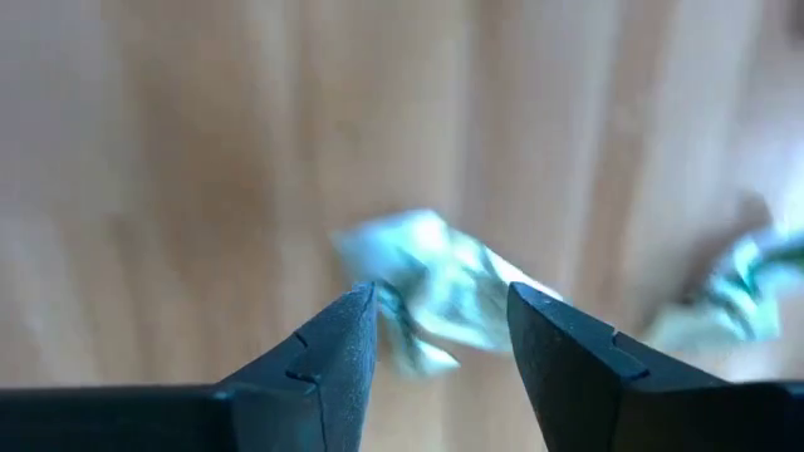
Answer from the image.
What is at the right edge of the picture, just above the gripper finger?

A crumpled, shiny greenish wrapper-like item

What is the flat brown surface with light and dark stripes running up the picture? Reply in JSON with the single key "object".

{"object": "wooden surface"}

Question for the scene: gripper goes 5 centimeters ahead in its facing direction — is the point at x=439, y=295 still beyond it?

No

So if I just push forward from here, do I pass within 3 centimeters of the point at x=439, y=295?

Yes

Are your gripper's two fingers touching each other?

No, there is a gap between them.

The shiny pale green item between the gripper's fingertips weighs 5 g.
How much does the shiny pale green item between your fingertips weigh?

It weighs 5 g.

